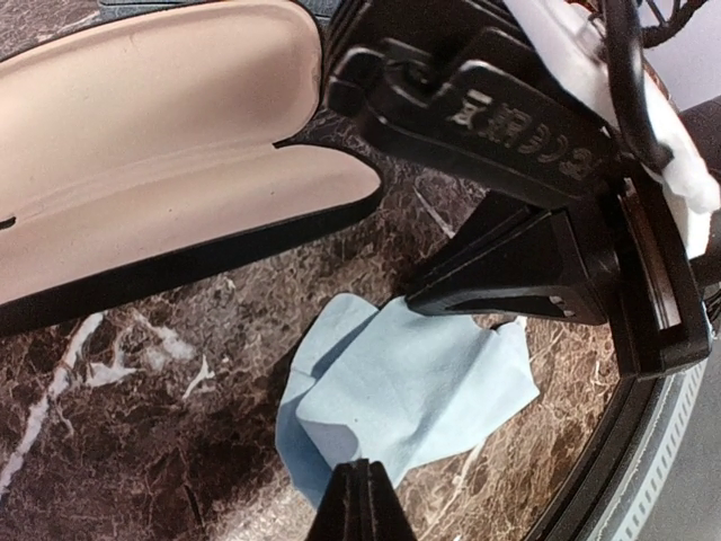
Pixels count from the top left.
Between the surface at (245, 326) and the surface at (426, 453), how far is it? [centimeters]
9.2
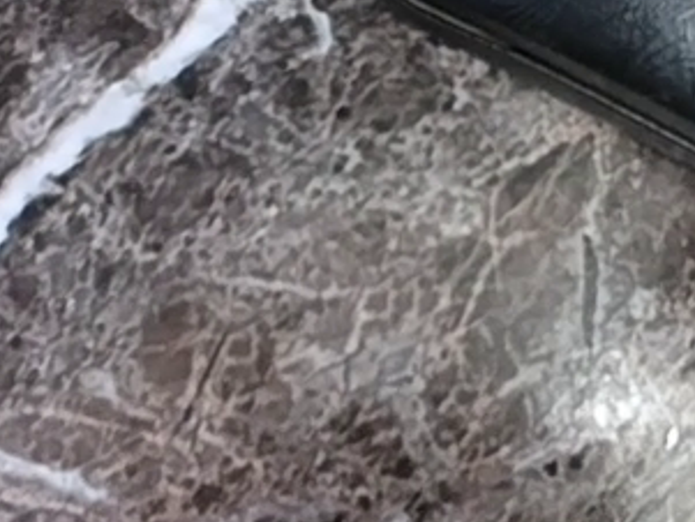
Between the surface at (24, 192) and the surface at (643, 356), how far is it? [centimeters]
9.6
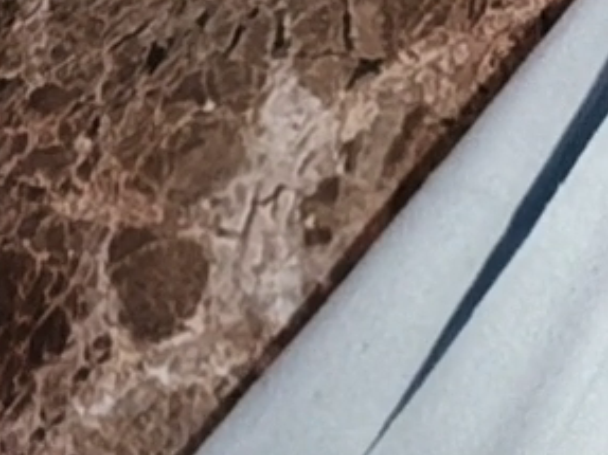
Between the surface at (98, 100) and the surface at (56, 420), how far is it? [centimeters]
5.0
